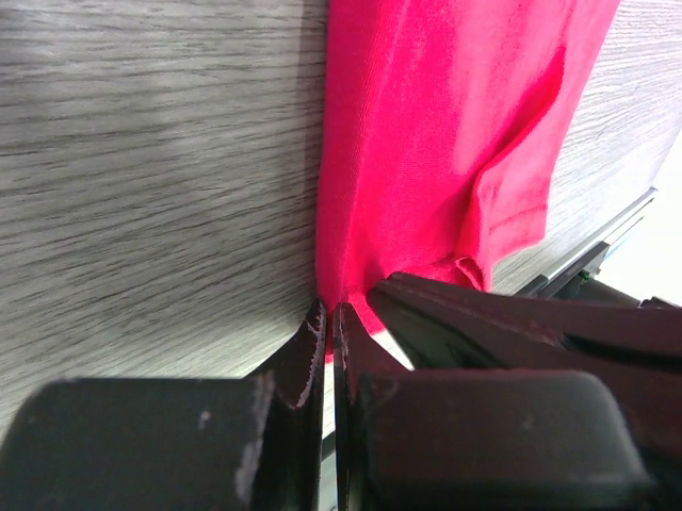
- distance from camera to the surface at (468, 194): 0.186 m
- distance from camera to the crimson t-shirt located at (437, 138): 0.152 m
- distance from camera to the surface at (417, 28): 0.121 m
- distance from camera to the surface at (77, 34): 0.069 m
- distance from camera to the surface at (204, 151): 0.095 m
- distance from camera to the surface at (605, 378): 0.088 m
